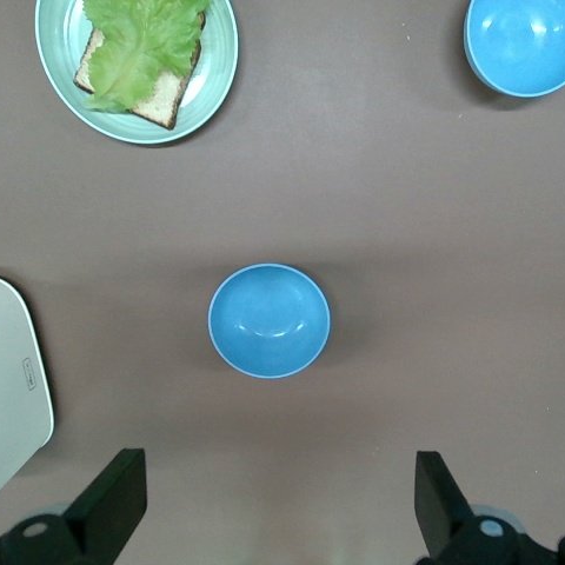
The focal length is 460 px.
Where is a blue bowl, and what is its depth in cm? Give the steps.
Location: (267, 312)
Opposite edges: (208, 321), (328, 321)
Apparent size = 328 - 208 = 120 px
True size ≈ 13.4 cm
Distance = focal length · true size / apparent size = 460 · 13.4 / 120 = 51.4 cm
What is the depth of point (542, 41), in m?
0.480
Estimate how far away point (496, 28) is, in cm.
47.8
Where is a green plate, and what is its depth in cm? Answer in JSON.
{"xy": [64, 28], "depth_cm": 45.8}
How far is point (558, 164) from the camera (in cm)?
52.3
